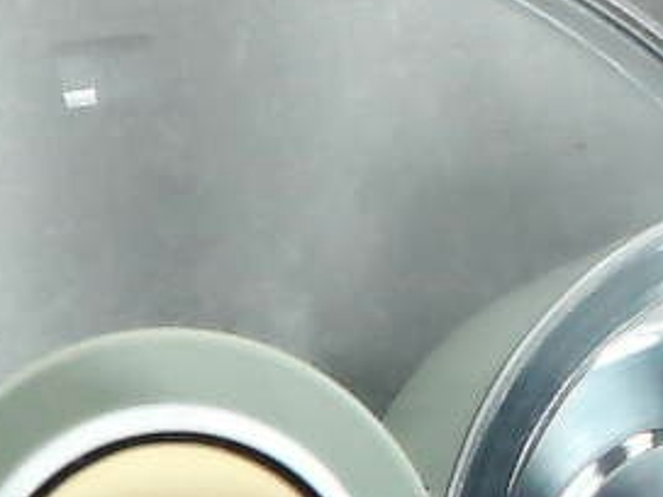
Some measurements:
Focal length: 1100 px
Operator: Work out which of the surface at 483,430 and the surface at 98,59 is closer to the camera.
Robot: surface at 483,430
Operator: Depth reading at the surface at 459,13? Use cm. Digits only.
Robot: 45.2
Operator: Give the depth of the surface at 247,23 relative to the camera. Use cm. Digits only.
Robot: 44.0
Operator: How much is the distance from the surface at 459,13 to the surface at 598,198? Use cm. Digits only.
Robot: 9.1
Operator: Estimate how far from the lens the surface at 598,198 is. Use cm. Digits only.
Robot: 43.9
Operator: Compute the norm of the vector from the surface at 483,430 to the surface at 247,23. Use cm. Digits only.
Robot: 22.1
